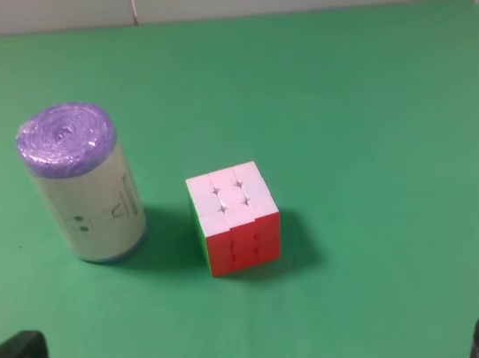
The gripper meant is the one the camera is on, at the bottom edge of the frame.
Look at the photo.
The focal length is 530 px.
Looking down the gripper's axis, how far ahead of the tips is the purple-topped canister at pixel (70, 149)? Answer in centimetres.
roughly 24 centimetres

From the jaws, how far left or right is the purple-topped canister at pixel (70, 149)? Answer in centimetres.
left 11 centimetres

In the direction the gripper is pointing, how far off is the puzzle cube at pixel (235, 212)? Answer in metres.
roughly 0.25 metres

